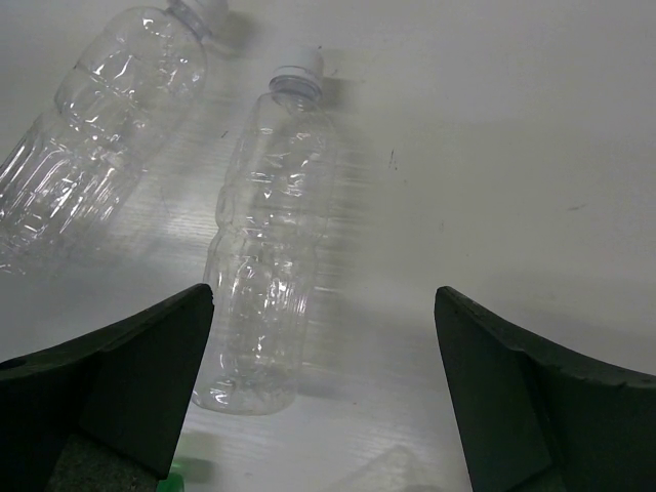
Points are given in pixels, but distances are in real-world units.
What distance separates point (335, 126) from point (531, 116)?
13.0cm

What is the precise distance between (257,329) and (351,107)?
6.22 inches

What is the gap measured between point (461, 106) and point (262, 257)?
164 millimetres

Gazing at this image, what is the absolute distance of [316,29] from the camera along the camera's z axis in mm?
278

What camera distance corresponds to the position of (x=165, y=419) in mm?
111

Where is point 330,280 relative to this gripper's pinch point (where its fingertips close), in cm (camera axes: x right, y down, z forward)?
(0.1, 0.5, 11.6)

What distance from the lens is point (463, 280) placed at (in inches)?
10.21

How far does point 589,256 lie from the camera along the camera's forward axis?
10.01 inches

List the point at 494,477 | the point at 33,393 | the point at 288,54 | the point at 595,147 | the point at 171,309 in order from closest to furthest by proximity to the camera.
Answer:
the point at 33,393 → the point at 494,477 → the point at 171,309 → the point at 288,54 → the point at 595,147

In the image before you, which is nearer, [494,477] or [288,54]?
[494,477]

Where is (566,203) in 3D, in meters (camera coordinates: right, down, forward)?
(0.148, -0.026, 0.258)

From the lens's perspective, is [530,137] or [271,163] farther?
[530,137]

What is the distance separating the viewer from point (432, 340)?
0.846 ft

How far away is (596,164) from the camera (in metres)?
0.258

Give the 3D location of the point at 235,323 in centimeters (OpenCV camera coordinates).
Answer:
(-6.0, 4.7, 23.5)

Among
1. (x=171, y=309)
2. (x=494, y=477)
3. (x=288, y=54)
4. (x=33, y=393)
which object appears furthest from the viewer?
(x=288, y=54)

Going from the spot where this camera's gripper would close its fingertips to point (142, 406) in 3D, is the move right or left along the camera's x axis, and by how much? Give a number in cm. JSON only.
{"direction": "left", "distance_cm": 4.2}

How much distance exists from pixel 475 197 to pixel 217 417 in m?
0.223

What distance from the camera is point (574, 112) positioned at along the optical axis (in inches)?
10.29

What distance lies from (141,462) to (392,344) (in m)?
0.182

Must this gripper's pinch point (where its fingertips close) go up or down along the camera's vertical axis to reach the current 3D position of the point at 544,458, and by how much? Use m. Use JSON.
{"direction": "down", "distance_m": 0.019}

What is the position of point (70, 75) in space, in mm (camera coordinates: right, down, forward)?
(-153, -96, 228)

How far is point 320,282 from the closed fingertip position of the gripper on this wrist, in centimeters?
11.7

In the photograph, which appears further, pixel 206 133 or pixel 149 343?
pixel 206 133

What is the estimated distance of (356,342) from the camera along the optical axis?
0.858ft

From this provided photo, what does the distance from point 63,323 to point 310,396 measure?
17.9 centimetres

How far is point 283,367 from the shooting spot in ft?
0.817
